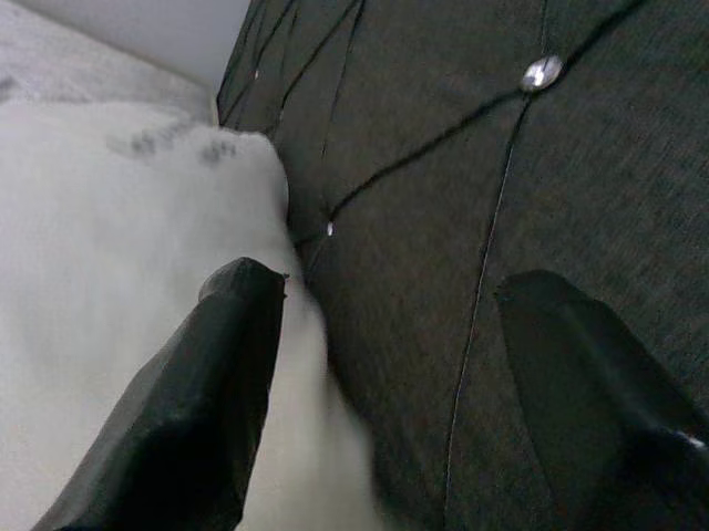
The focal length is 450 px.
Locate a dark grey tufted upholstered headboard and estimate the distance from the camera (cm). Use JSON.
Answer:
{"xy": [499, 166], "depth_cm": 21.5}

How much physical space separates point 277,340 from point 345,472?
0.109 meters

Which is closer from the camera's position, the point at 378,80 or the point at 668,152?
the point at 668,152

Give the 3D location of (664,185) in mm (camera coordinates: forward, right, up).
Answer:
(147, 100, 26)

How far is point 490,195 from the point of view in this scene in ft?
0.704

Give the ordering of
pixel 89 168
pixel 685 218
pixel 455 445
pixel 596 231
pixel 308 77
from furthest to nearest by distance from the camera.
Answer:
1. pixel 308 77
2. pixel 89 168
3. pixel 455 445
4. pixel 596 231
5. pixel 685 218

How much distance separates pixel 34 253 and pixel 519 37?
0.250 meters

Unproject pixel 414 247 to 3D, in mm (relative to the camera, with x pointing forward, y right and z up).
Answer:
(253, 33, 9)

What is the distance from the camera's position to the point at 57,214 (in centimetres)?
22.4

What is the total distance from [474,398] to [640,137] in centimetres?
11.8

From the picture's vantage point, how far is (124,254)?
8.49 inches

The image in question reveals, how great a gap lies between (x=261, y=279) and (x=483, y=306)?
13.6cm

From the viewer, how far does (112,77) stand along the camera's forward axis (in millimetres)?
957

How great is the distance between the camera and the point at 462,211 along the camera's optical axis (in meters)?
0.228

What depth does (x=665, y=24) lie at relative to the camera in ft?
0.534

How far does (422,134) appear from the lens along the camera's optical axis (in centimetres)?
27.7

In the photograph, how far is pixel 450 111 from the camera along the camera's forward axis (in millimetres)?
260

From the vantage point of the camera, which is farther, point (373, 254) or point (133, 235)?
point (373, 254)
